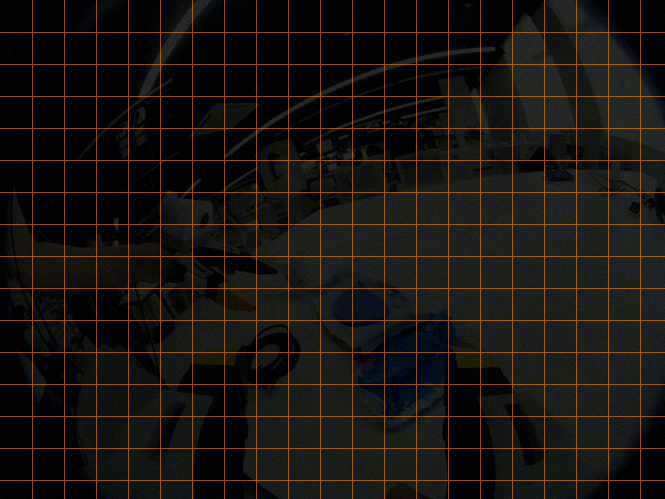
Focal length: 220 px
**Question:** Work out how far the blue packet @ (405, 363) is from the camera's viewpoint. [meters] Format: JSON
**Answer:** {"result_m": 0.20}

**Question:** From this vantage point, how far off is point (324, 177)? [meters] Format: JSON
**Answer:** {"result_m": 3.46}

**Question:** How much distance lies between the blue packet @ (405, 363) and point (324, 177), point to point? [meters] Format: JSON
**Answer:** {"result_m": 3.56}

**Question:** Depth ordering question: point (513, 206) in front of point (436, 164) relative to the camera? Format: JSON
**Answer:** {"result": true}

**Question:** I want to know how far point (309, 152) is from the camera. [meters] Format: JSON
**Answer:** {"result_m": 3.59}

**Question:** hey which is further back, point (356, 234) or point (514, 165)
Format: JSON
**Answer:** {"result": "point (514, 165)"}

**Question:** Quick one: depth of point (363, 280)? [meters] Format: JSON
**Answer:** {"result_m": 0.41}

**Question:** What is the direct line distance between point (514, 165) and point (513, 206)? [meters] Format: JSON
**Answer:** {"result_m": 3.04}

